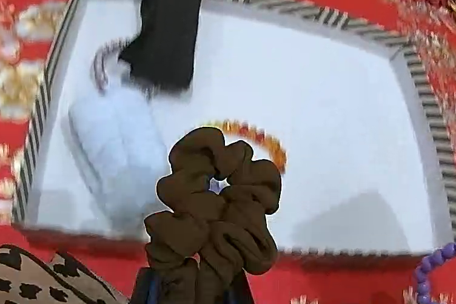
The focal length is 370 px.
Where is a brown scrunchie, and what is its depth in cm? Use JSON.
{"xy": [225, 229], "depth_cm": 11.5}
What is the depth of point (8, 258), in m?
0.117
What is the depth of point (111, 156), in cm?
20.8
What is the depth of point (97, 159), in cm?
21.1
